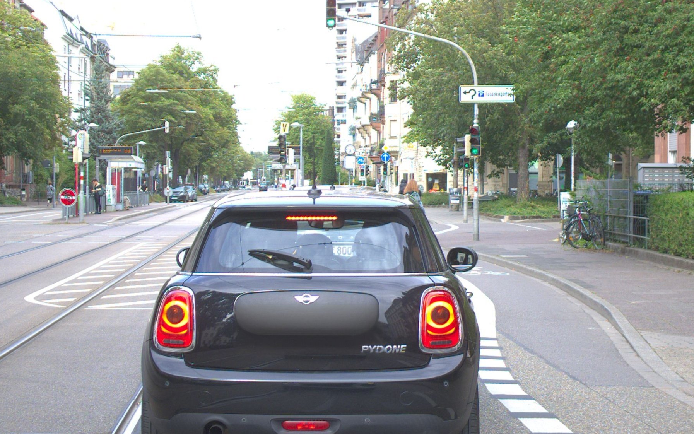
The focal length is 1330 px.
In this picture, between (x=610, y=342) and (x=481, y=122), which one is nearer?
(x=610, y=342)

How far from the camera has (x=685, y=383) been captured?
34.0 feet

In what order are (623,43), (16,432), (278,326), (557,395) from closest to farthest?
(278,326)
(16,432)
(557,395)
(623,43)

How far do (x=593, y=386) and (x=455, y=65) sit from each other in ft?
168

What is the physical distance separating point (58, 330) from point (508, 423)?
670 centimetres

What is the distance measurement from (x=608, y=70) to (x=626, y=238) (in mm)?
6715

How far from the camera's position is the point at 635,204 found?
87.3 feet

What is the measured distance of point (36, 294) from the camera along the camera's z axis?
59.8 ft

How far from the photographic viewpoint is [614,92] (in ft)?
70.5

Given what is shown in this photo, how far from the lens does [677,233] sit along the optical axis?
22.3m

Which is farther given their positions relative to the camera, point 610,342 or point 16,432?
point 610,342

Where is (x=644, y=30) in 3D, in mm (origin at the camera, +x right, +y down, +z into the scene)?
(4795, -2992, 21368)

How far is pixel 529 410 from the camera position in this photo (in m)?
9.02

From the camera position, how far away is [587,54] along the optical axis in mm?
22811

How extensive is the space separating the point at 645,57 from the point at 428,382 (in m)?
15.8

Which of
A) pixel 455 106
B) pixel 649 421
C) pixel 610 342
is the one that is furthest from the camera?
pixel 455 106

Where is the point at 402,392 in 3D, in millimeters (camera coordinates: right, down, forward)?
(257, 801, 6091)

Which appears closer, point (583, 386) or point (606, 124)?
point (583, 386)

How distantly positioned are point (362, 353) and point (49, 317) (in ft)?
31.1

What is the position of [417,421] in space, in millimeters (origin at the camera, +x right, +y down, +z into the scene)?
(328, 945, 6156)

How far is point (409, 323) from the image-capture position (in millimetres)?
6196

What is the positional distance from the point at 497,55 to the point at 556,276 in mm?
35630

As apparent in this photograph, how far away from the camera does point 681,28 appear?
2041 centimetres
